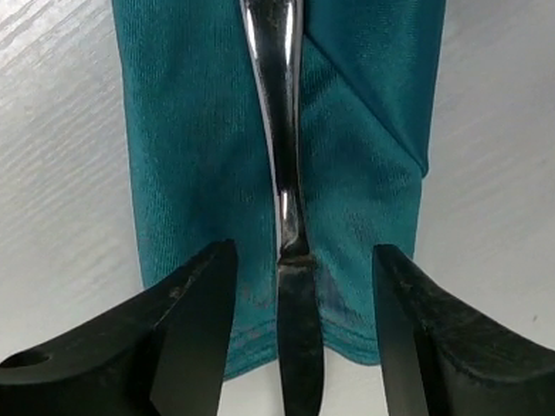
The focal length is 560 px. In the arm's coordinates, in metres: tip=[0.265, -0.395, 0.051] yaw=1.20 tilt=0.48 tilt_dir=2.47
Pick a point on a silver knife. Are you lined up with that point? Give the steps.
Silver knife: at (274, 56)
Spot straight below the gripper: (292, 206)
Error right in the picture ~ -0.004 m
Error up in the picture ~ 0.048 m
Picture right, in the arm's axes = (cos(yaw), sin(yaw)) = (cos(1.20), sin(1.20)) = (0.362, 0.932)
Picture up, in the arm's axes = (-sin(yaw), cos(yaw)) = (-0.932, 0.362)
Move = error right * picture right + error up * picture up = -0.004 * (0.362, 0.932) + 0.048 * (-0.932, 0.362) = (-0.046, 0.014) m
Goal = tip + move = (0.265, -0.395) + (-0.046, 0.014) = (0.219, -0.381) m
Distance to move = sqrt((-0.046)**2 + 0.014**2) = 0.048 m
Lined up (within 0.02 m)? 0.048 >= 0.02, so no
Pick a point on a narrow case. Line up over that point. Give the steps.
Narrow case: at (349, 14)
Spot straight below the gripper: (292, 206)
Error right in the picture ~ 0.018 m
Error up in the picture ~ 0.059 m
Picture right, in the arm's axes = (cos(yaw), sin(yaw)) = (cos(1.20), sin(1.20)) = (0.362, 0.932)
Picture up, in the arm's axes = (-sin(yaw), cos(yaw)) = (-0.932, 0.362)
Move = error right * picture right + error up * picture up = 0.018 * (0.362, 0.932) + 0.059 * (-0.932, 0.362) = (-0.048, 0.038) m
Goal = tip + move = (0.265, -0.395) + (-0.048, 0.038) = (0.217, -0.357) m
Distance to move = sqrt((-0.048)**2 + 0.038**2) = 0.061 m
Lined up to begin with (within 0.02 m)? 0.061 >= 0.02, so no
